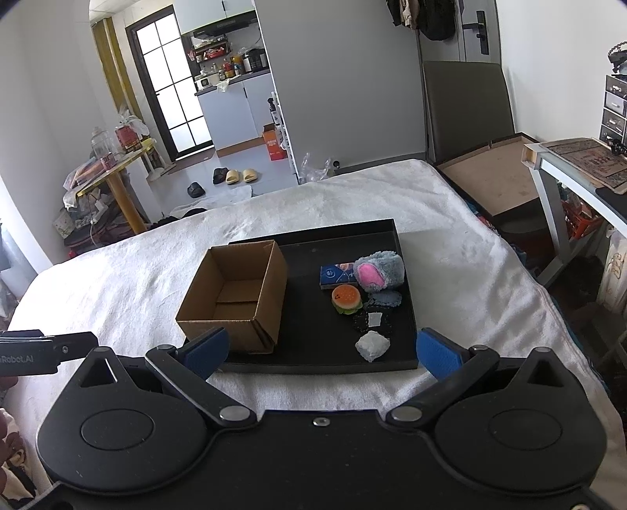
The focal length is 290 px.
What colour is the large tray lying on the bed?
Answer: Black
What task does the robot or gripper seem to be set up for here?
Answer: Sorting small items into a box
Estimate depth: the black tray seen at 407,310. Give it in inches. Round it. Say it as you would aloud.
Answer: eighteen inches
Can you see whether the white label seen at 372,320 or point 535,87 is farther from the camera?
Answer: point 535,87
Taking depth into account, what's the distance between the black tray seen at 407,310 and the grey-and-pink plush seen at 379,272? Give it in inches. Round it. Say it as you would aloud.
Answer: three inches
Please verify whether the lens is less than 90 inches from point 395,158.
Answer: yes
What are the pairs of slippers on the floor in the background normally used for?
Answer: Wearing on the feet
